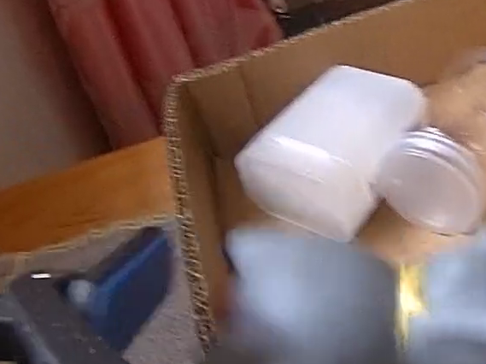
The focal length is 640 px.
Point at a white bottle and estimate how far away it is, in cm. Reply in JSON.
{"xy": [313, 163], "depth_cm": 29.0}
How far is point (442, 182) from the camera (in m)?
0.275
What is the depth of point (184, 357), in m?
0.276
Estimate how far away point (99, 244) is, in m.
0.340
